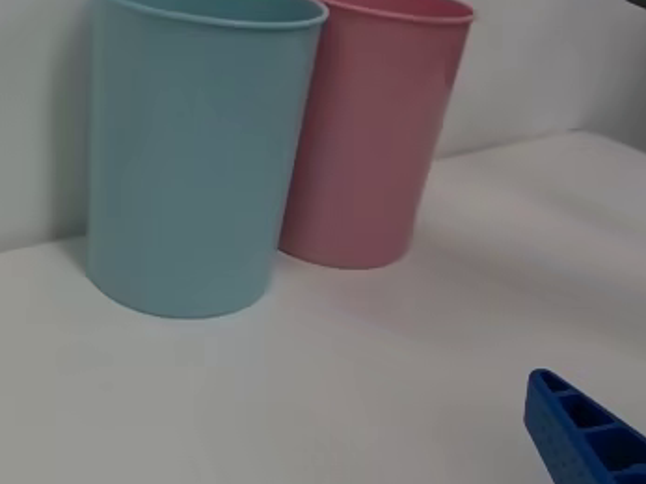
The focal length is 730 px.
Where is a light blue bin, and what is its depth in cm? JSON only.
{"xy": [194, 110], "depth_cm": 45.2}
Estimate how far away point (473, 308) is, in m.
0.58
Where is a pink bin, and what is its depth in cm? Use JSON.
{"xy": [384, 73], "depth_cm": 54.3}
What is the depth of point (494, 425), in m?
0.45
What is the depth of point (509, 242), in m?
0.70
